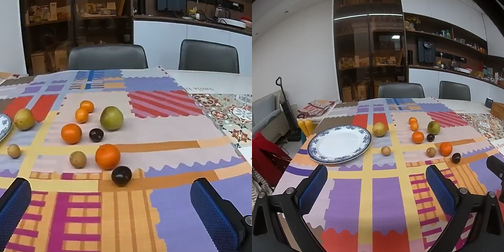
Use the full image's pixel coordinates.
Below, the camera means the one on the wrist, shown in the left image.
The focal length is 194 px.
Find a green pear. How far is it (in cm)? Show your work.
Pixel: (111, 118)
Edges: (111, 106), (111, 131)
Size in pixels = 131 - 106 = 25 px
True size: about 5.1 cm
Distance from the camera = focal length * true size / size in pixels = 194 * 5.1 / 25 = 39.6 cm
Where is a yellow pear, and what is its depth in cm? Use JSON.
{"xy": [24, 119], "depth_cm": 38.8}
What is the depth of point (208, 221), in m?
0.078
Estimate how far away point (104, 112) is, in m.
0.391
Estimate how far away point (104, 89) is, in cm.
61.4
